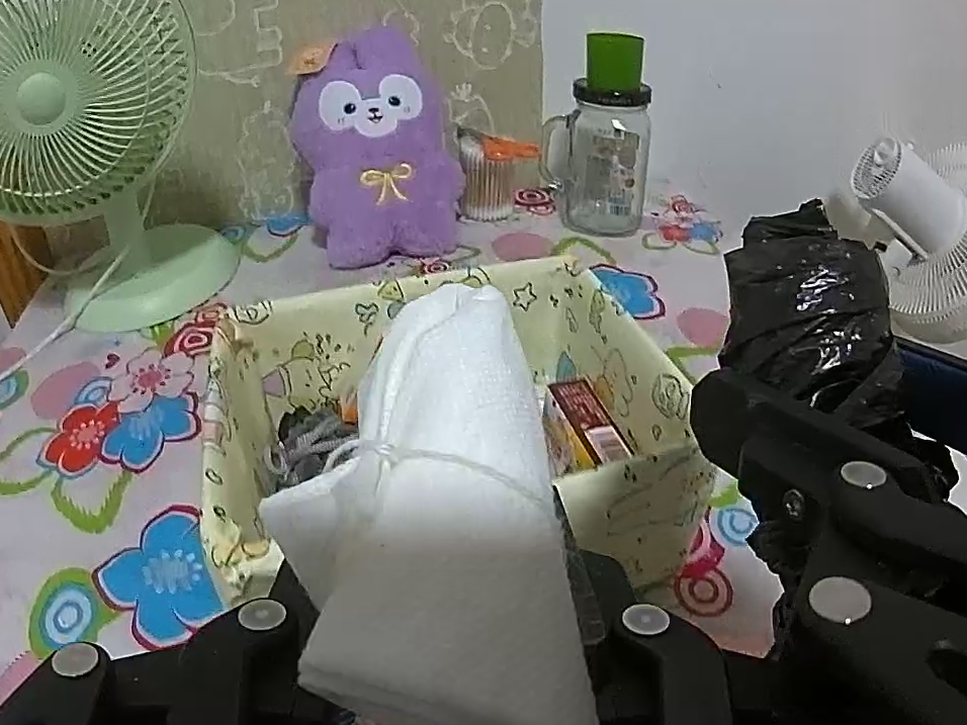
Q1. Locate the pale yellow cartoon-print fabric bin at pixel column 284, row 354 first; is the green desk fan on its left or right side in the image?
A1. left

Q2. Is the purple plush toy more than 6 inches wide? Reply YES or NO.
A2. NO.

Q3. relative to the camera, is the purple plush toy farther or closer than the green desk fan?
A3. farther

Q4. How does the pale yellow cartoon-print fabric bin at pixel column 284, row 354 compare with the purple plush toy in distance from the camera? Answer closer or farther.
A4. closer

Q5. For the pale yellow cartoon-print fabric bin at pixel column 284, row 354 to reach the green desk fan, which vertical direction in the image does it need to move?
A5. up

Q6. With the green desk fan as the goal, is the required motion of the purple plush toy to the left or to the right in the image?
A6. left

